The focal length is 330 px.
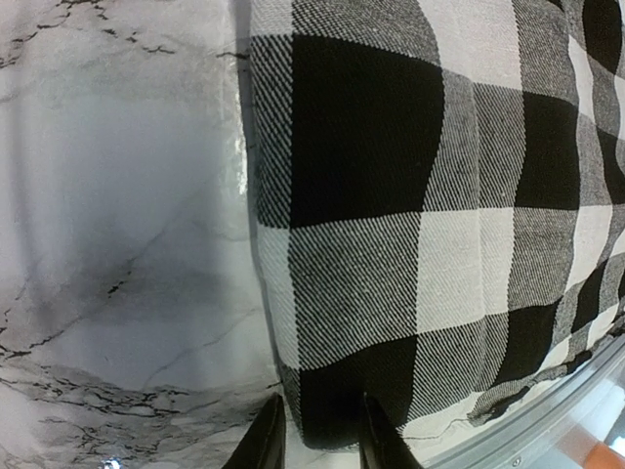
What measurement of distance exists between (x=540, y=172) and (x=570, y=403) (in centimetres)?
25.6

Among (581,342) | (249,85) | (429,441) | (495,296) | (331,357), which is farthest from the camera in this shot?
(581,342)

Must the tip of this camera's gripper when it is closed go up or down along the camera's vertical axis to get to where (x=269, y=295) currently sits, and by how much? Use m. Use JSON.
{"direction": "up", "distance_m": 0.039}

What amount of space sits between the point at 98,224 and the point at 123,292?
1.8 cm

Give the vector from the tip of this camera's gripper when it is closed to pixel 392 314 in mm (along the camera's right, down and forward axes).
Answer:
(21, -32, 0)

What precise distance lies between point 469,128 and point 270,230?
6.6 centimetres

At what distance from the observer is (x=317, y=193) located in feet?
0.25

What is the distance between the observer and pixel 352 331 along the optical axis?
8.9cm

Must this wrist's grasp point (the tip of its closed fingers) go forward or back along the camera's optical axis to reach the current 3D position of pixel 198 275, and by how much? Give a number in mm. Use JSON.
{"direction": "back", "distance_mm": 18}

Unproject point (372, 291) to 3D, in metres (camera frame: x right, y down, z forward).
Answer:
(0.015, 0.014, 0.088)

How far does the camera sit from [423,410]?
11.0cm

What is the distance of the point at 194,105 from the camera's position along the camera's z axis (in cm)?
6.5

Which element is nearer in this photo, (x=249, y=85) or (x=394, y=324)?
(x=249, y=85)

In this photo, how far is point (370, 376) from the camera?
9.5 centimetres

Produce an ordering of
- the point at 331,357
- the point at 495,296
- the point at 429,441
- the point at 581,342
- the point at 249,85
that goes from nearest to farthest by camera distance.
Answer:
1. the point at 249,85
2. the point at 331,357
3. the point at 495,296
4. the point at 429,441
5. the point at 581,342

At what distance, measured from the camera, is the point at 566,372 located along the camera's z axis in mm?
155

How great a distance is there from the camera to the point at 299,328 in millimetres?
84

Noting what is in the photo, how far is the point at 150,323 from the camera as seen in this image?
0.242 feet

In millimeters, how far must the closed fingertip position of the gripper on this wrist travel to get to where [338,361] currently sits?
20

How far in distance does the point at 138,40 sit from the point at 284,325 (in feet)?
0.26

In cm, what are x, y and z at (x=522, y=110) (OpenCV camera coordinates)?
(7.0, -4.4, 9.1)

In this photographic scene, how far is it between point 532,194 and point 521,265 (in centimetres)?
2.7

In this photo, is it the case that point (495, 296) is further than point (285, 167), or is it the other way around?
point (495, 296)

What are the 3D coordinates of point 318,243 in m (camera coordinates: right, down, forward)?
(0.000, 0.001, 0.079)

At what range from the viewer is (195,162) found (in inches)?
2.70

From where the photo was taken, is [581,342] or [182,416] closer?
[182,416]

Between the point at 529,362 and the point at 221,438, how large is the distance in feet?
0.45
